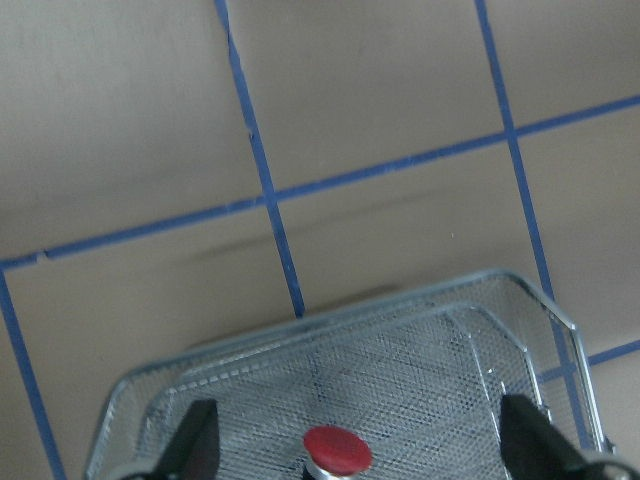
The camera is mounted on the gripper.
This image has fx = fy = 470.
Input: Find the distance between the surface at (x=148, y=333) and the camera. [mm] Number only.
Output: 407
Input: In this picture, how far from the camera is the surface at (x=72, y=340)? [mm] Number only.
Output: 399
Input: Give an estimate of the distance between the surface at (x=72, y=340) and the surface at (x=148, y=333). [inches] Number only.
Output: 2.5
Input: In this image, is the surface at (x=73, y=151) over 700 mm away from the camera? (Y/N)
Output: N
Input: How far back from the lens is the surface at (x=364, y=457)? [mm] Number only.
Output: 314
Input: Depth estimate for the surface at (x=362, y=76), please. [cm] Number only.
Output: 42.7
